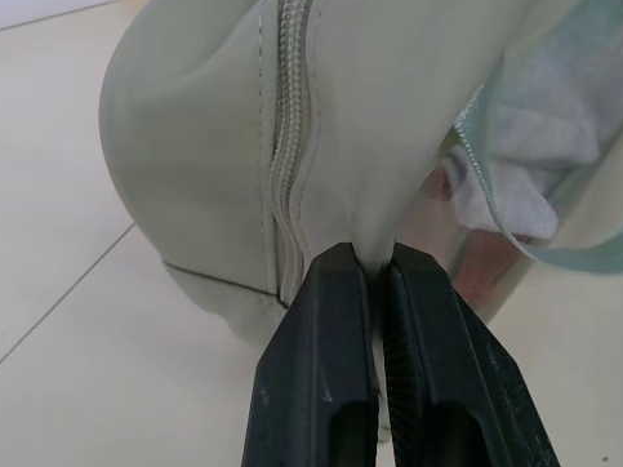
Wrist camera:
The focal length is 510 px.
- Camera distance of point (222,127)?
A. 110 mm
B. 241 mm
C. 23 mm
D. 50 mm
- A. 110 mm
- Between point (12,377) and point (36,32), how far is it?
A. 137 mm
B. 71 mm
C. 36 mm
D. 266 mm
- D. 266 mm
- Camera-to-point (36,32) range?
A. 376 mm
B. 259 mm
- A. 376 mm
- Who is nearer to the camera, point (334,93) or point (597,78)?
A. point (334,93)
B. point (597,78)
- A. point (334,93)
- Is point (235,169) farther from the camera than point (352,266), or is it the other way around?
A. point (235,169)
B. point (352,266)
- A. point (235,169)
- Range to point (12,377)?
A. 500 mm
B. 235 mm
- B. 235 mm
